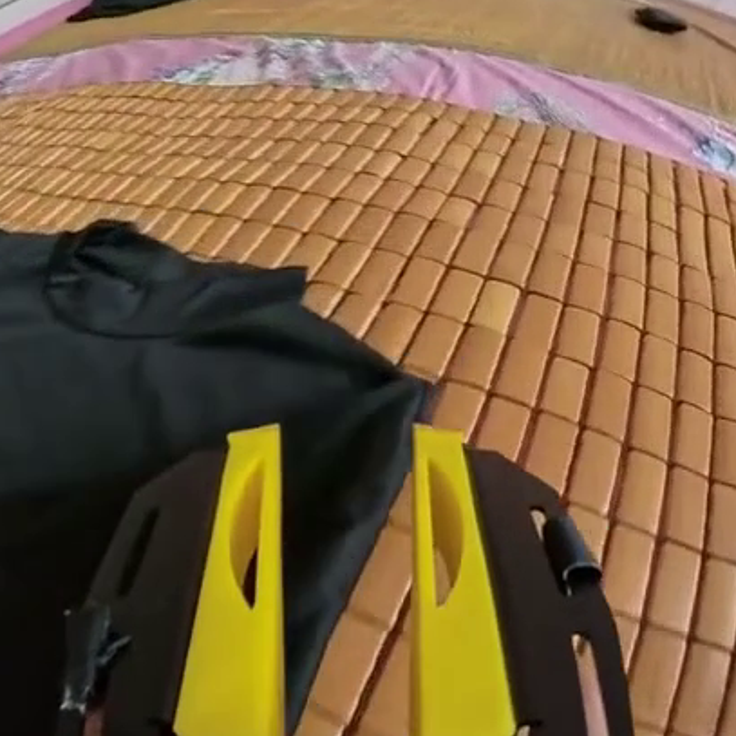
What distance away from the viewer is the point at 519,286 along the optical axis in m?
0.29

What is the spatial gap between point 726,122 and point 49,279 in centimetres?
67.9

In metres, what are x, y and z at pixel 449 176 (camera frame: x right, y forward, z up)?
(0.061, 0.363, 0.142)

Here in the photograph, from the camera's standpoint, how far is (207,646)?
0.208ft

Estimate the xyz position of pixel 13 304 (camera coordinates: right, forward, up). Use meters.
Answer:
(-0.242, 0.297, 0.050)

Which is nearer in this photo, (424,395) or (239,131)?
(424,395)

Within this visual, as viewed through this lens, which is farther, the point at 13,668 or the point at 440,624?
the point at 13,668

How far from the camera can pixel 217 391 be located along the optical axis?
0.24 metres

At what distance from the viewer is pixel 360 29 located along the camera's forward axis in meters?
0.62

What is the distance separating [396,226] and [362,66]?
324 mm

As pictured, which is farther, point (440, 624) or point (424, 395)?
point (424, 395)

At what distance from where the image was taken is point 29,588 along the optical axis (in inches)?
7.17

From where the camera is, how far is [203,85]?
529 millimetres

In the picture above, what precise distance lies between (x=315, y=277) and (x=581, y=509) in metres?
0.19

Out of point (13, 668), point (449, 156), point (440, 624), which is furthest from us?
point (449, 156)

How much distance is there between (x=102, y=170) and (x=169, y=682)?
1.553ft

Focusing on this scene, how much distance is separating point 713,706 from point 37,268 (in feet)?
1.51

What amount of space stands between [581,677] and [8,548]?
0.808 feet

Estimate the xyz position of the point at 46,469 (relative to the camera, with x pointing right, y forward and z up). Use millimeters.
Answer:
(-163, 221, -48)

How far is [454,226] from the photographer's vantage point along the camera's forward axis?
1.055 feet

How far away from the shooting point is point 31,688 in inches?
6.05

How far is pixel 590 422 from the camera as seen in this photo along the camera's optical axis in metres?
0.23

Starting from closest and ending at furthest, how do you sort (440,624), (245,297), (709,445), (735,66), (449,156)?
1. (440,624)
2. (709,445)
3. (245,297)
4. (449,156)
5. (735,66)
